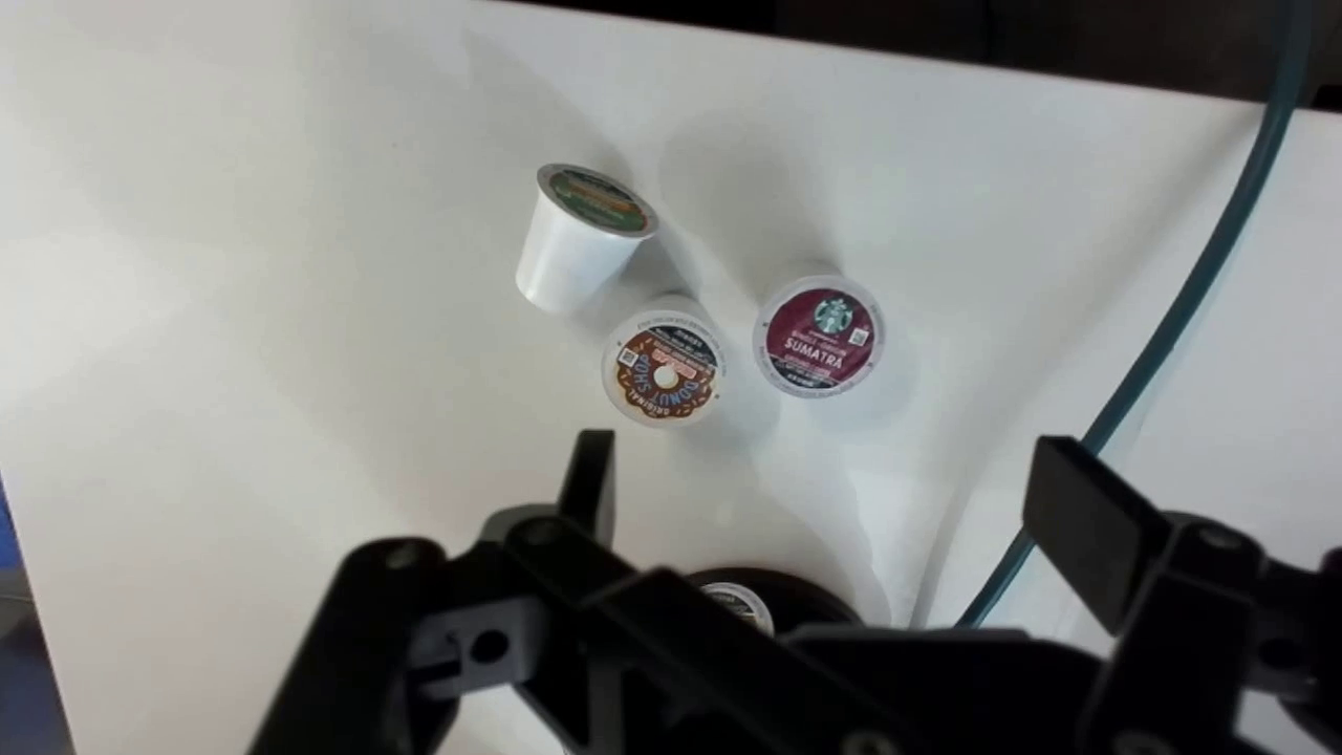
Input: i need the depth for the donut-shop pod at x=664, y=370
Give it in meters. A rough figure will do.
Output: 0.30 meters
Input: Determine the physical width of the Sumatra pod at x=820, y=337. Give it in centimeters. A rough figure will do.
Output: 5 centimeters
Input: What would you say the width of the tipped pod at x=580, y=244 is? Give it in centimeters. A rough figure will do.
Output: 4 centimeters
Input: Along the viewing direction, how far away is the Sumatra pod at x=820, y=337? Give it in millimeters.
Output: 294 millimeters
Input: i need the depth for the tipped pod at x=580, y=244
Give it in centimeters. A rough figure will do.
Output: 28 centimeters
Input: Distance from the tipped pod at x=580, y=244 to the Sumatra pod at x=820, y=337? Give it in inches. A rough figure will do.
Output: 4 inches
